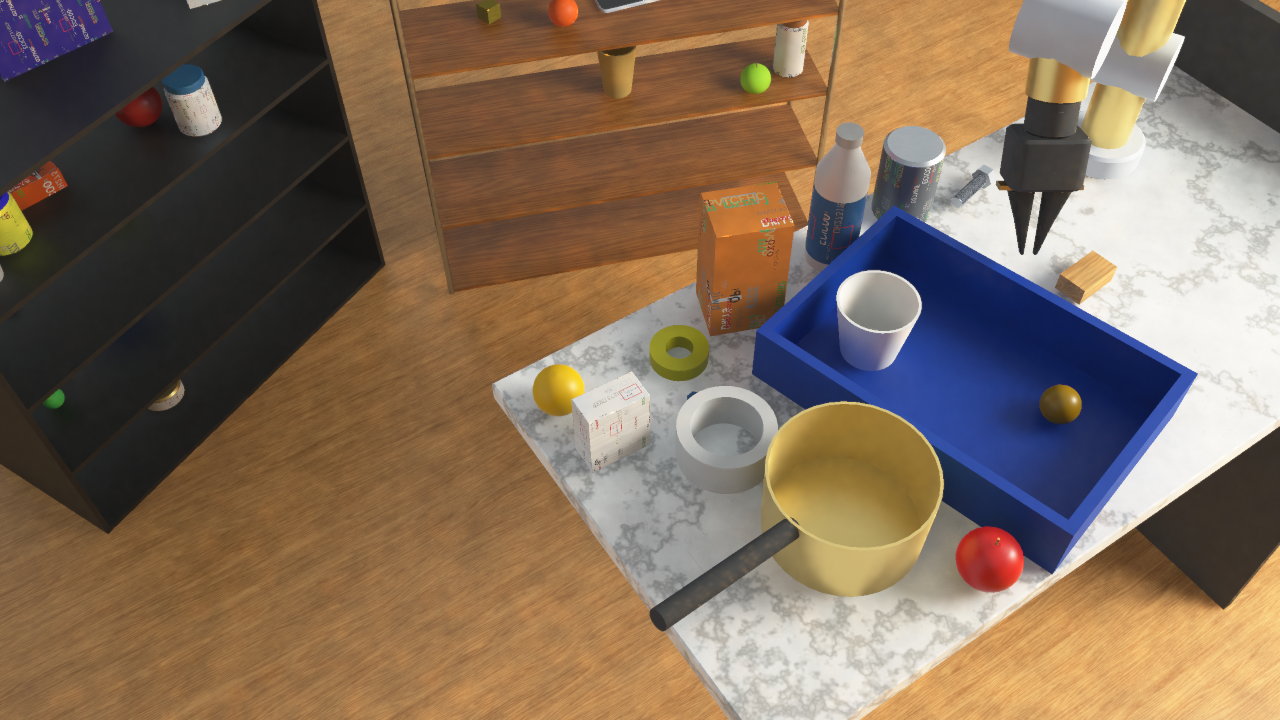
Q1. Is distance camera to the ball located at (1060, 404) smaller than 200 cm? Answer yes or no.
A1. yes

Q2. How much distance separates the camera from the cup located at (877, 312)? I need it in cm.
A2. 133

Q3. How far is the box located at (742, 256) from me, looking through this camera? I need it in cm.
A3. 125

